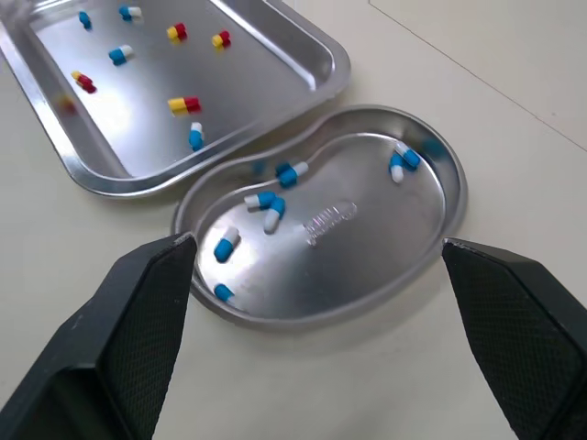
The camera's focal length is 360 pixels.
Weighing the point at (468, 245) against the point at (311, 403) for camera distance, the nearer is the point at (468, 245).
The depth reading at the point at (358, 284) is 201 mm.
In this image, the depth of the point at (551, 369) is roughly 61 mm.
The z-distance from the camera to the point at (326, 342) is 186 mm.
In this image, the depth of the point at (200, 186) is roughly 209 mm.
